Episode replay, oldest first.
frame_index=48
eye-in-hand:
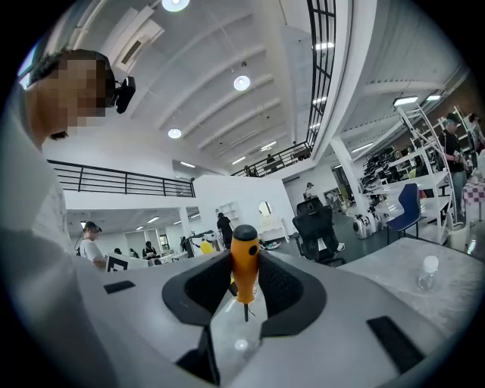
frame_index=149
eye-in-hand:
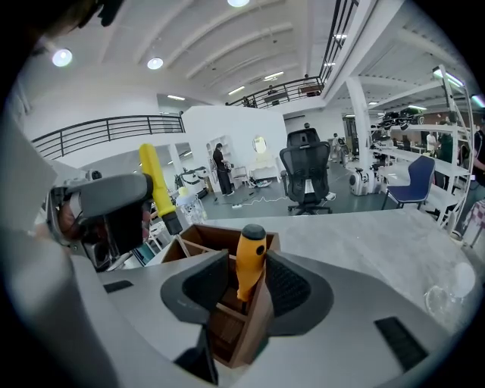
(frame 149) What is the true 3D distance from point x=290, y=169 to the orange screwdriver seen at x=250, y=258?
1.28 m
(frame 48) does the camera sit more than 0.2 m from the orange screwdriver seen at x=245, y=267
nope
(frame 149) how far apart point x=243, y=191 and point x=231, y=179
0.96 m
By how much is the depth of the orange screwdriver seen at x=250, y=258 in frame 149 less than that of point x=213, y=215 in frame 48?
4.55 m
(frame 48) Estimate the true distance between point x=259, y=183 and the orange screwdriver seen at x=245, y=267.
4.15 m
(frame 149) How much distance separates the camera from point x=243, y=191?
3.68 m
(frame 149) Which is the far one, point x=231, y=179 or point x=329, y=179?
point x=231, y=179
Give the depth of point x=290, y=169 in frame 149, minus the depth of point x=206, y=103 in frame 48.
-2.98 m
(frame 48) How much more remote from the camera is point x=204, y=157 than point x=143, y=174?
3.30 m
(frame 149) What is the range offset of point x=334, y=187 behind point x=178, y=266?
2.15 m
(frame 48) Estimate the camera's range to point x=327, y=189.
5.08 m
